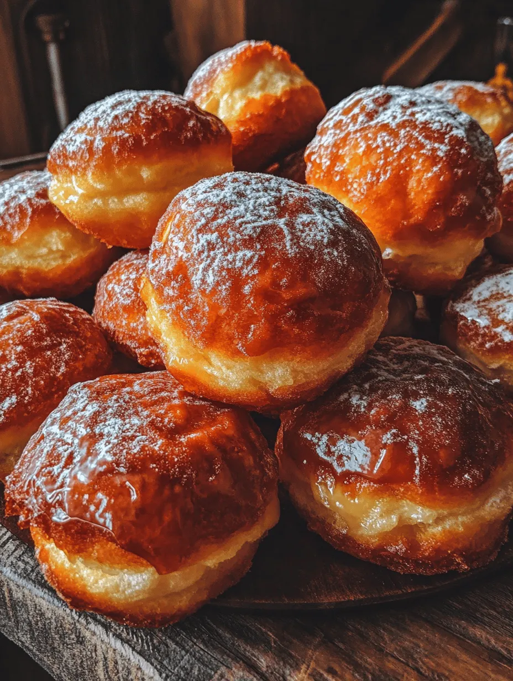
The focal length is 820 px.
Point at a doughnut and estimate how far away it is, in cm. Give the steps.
Position in the image: (144, 498)
Edges: (5, 496), (277, 498)
Apparent size = sqrt((277 - 5)^2 + (498 - 496)^2) = 272 px
Real size ≈ 8.3 cm
Distance = focal length * real size / apparent size = 820 * 8.3 / 272 = 25.0 cm
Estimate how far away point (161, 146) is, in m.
0.321
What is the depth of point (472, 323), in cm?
32.4
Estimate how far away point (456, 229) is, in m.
0.313
